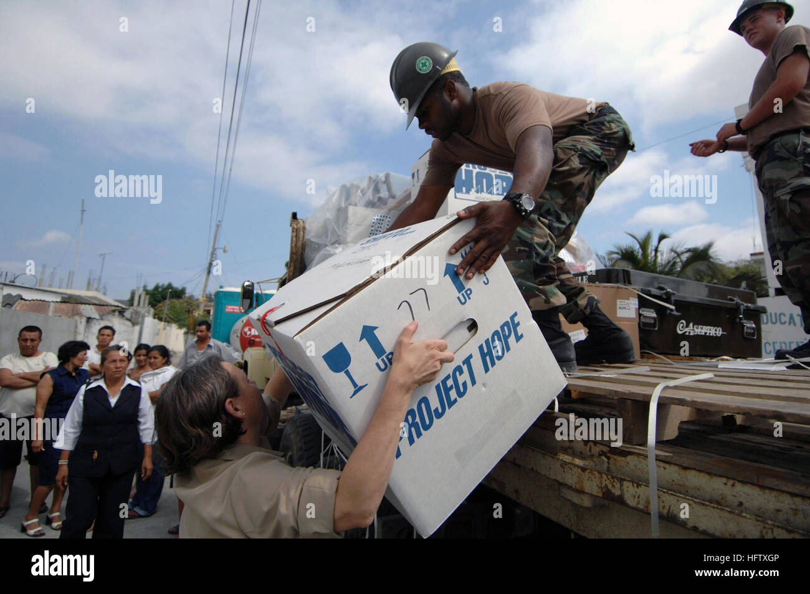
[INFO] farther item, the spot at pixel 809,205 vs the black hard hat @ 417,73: the spot at pixel 809,205
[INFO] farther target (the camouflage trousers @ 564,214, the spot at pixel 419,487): the camouflage trousers @ 564,214
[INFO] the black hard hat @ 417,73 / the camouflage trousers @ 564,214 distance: 66 cm
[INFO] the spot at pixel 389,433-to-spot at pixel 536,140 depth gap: 40 cm
